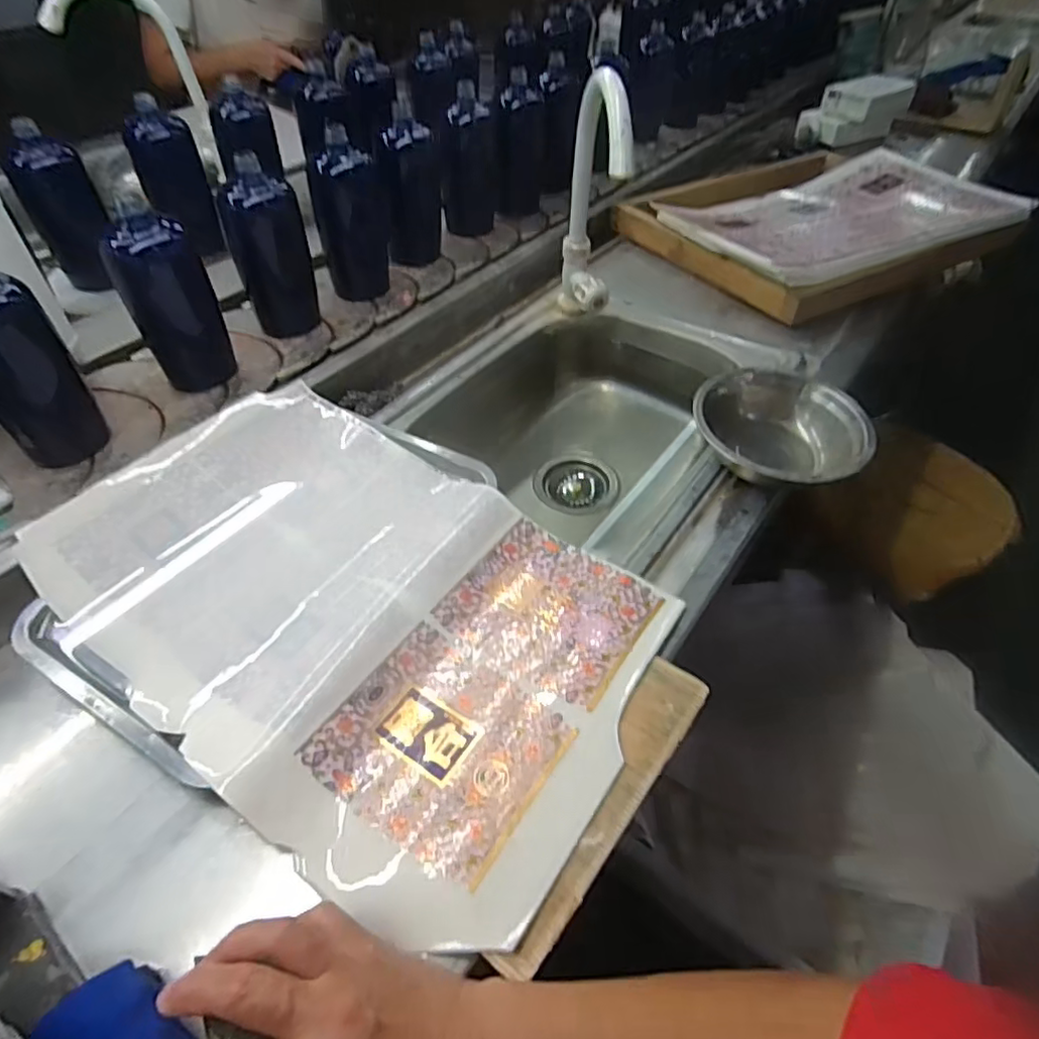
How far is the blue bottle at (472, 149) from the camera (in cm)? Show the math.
Endpoints: (466, 79), (470, 238)
Actual size ≈ 23.2 cm
Size in the image = sqrt((470 - 466)^2 + (238 - 79)^2) = 159 px
Focal length ≈ 620 px
Depth = focal length * actual size / size in the image = 620 * 23.2 / 159 = 90.5 cm
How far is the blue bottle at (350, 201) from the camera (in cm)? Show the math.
Endpoints: (335, 122), (366, 302)
Actual size ≈ 23.0 cm
Size in the image = sqrt((366 - 335)^2 + (302 - 122)^2) = 183 px
Depth = focal length * actual size / size in the image = 620 * 23.0 / 183 = 77.9 cm
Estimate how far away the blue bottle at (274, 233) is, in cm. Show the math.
Endpoints: (240, 152), (291, 339)
Actual size ≈ 22.5 cm
Size in the image = sqrt((291 - 240)^2 + (339 - 152)^2) = 194 px
Depth = focal length * actual size / size in the image = 620 * 22.5 / 194 = 71.9 cm
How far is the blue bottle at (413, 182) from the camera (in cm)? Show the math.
Endpoints: (399, 98), (422, 267)
Actual size ≈ 22.9 cm
Size in the image = sqrt((422 - 399)^2 + (267 - 98)^2) = 171 px
Depth = focal length * actual size / size in the image = 620 * 22.9 / 171 = 83.0 cm
